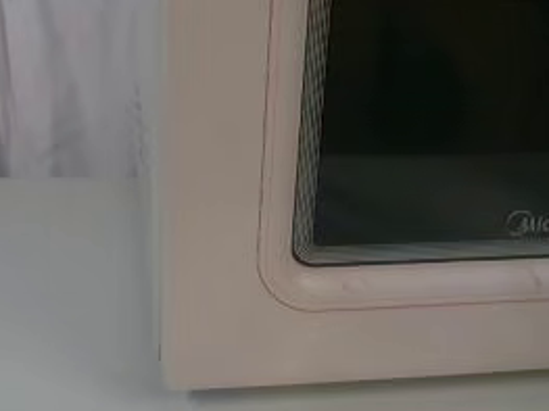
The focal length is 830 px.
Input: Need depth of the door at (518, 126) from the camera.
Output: about 13.7 inches
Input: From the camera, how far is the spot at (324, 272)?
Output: about 13.9 inches
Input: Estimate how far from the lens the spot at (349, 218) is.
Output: about 13.7 inches
